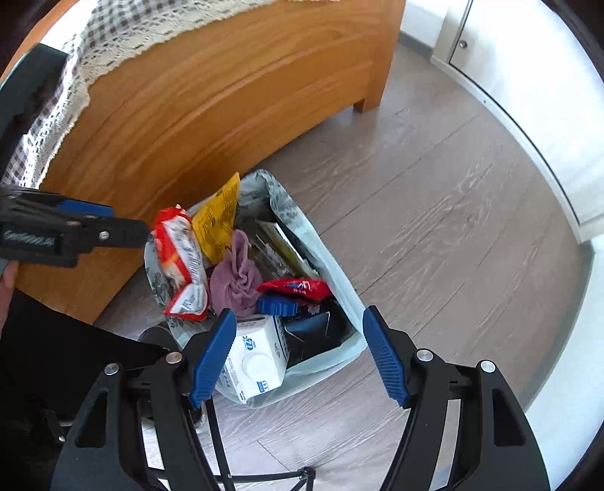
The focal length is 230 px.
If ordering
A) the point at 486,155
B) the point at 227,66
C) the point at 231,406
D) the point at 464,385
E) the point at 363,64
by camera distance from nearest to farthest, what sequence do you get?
the point at 464,385 → the point at 227,66 → the point at 363,64 → the point at 231,406 → the point at 486,155

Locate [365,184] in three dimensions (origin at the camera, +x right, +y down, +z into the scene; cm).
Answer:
(14.5, -14.6, 48.9)

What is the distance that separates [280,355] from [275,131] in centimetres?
37.2

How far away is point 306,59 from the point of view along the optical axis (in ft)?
0.887

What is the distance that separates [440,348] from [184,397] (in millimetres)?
511

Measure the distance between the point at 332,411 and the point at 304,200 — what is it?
1.499 feet

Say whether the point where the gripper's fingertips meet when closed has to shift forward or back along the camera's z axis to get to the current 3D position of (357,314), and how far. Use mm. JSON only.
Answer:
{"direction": "forward", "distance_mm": 108}

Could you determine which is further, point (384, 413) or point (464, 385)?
point (384, 413)

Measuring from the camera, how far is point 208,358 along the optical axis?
83mm

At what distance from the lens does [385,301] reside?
0.437 m

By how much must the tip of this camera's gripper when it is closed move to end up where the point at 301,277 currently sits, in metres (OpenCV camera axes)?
(0.001, -0.002, 0.168)

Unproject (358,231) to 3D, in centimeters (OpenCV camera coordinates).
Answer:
(12.1, -4.0, 47.0)

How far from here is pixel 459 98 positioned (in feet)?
1.746

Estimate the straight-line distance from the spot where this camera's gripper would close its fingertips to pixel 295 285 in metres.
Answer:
0.159

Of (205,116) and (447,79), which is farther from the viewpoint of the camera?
(447,79)

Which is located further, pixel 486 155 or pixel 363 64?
pixel 486 155

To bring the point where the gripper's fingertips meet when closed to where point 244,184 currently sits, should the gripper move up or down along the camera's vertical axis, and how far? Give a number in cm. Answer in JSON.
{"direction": "up", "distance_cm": 12.0}

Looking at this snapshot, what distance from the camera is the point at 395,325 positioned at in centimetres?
42.6

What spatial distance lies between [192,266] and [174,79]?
0.223 meters

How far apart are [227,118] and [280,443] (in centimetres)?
63.9

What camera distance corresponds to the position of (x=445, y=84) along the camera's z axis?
54.8 cm

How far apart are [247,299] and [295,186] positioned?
0.299 metres

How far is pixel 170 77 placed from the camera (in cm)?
17.5

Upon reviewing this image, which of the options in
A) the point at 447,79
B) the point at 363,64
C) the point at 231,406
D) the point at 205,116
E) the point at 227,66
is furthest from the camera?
the point at 447,79

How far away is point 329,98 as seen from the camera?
396mm

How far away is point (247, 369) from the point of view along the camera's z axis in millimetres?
206

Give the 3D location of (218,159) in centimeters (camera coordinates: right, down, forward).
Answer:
(-13.9, -15.5, 35.6)
